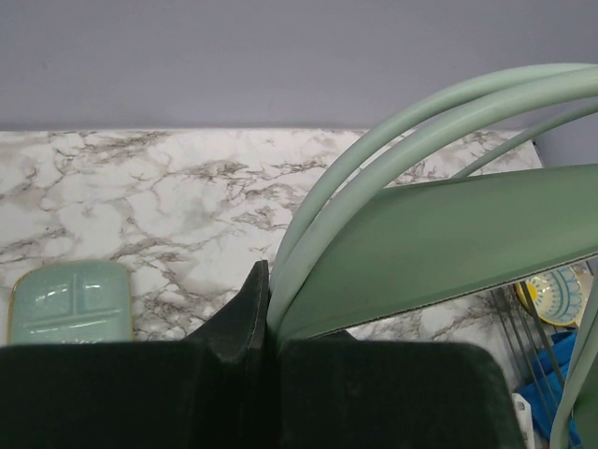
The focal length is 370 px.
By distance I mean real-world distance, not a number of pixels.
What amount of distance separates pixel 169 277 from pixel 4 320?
0.20 m

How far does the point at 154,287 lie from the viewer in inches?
20.34

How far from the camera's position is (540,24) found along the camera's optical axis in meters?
0.55

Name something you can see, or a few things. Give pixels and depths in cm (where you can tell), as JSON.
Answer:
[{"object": "thin cable", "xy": [368, 142]}, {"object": "wide headband", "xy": [448, 235], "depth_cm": 8.4}]

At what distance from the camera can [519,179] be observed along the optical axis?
91 mm

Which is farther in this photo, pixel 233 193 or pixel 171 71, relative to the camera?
pixel 233 193

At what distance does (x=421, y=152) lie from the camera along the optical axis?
0.263 ft

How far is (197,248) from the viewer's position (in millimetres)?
553

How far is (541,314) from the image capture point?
0.59 meters

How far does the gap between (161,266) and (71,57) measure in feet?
0.96

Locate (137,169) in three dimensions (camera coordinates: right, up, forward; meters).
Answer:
(-0.256, 0.093, 0.570)

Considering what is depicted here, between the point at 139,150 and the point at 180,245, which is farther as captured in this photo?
the point at 139,150

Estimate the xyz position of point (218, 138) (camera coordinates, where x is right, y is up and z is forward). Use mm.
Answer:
(-143, 154, 627)

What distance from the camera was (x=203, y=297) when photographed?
1.738 feet

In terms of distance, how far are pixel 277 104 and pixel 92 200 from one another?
326 millimetres

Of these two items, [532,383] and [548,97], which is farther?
[532,383]

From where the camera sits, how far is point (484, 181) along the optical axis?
94mm

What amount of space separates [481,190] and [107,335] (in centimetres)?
50.5
